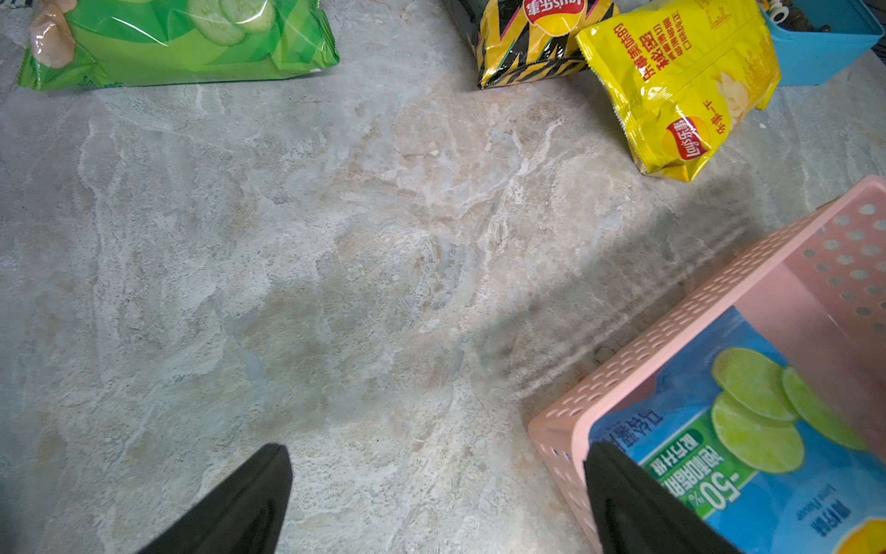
If the camera were level and pointing due south, would the yellow bag at [681, 58] be toward the west or east? Answer: west
Bucketing x into two bins where bin 0 is the right half, which does the part of the pink basket at [804, 283] fall in, column 1 or column 0? Answer: column 0
